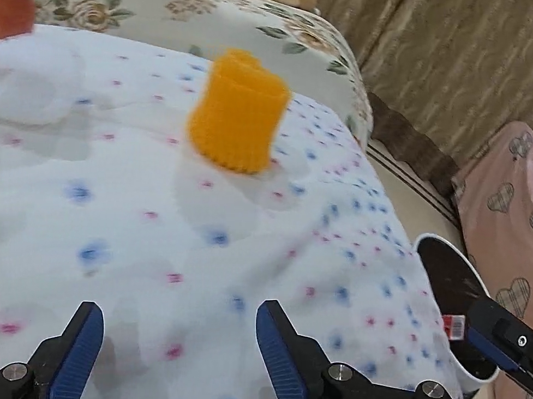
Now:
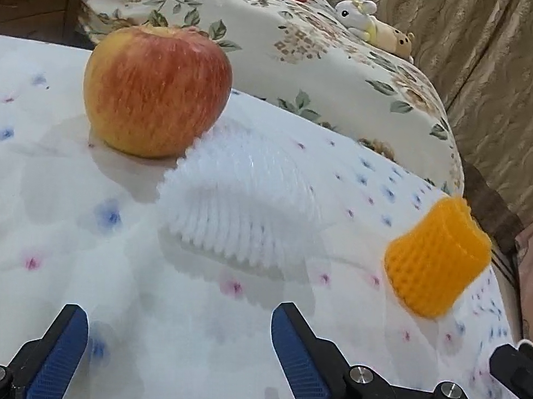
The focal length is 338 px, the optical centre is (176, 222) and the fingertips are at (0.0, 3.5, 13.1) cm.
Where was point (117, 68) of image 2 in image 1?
out of view
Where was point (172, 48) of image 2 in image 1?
out of view
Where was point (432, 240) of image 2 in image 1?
[210, 90]
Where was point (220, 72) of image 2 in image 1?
out of view
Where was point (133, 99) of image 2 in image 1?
out of view
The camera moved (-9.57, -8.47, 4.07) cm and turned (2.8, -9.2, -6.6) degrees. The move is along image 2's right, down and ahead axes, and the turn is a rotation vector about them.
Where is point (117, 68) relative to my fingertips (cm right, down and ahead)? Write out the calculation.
In image 1: out of view, so can't triangulate
Estimated depth: about 16.0 cm
Right of the camera: about -3.1 cm
Down from the camera: about -8.0 cm
From the fingertips = (right, down, depth) - fingertips = (-3.1, -8.0, 16.0) - (0.0, 3.5, 13.1) = (-3.1, -11.5, 2.9) cm
Between the fingers? no
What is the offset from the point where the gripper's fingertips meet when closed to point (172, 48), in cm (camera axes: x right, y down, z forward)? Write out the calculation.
In image 1: out of view, so can't triangulate
Estimated depth: about 16.1 cm
Right of the camera: about -0.2 cm
Down from the camera: about -9.2 cm
From the fingertips = (right, down, depth) - fingertips = (-0.2, -9.2, 16.1) - (0.0, 3.5, 13.1) = (-0.2, -12.7, 3.0) cm
Between the fingers? no
